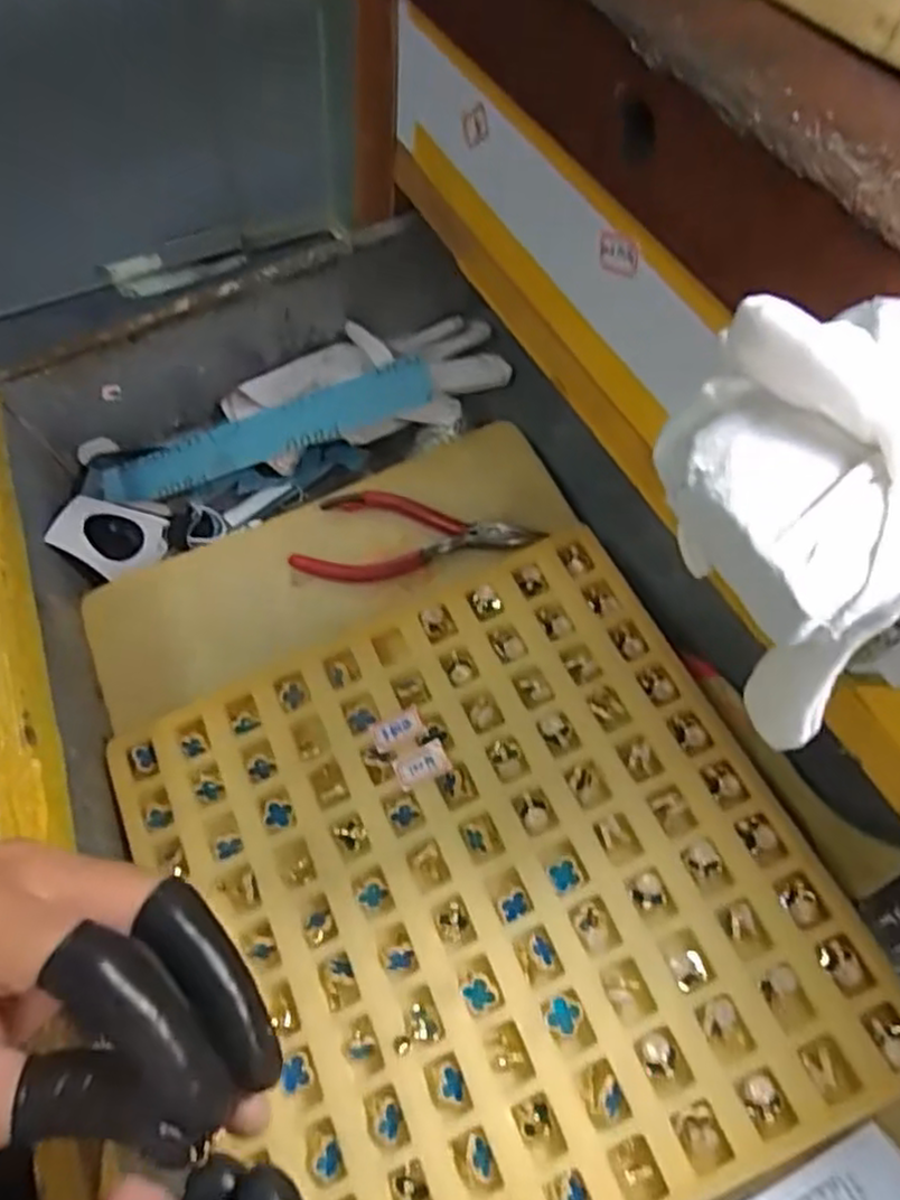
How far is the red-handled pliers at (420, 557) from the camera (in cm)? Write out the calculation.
Edge pixels: (287, 561), (546, 533)
Actual size across the view ≈ 13.8 cm
Apparent size = sqrt((546 - 287)^2 + (561 - 533)^2) = 261 px
Focal length ≈ 800 px
Distance from the camera = focal length * actual size / apparent size = 800 * 13.8 / 261 = 42.3 cm
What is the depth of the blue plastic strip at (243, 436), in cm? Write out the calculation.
Edge pixels: (99, 495), (430, 375)
Actual size across the view ≈ 20.5 cm
Apparent size = sqrt((430 - 99)^2 + (495 - 375)^2) = 352 px
Distance from the camera = focal length * actual size / apparent size = 800 * 20.5 / 352 = 46.6 cm
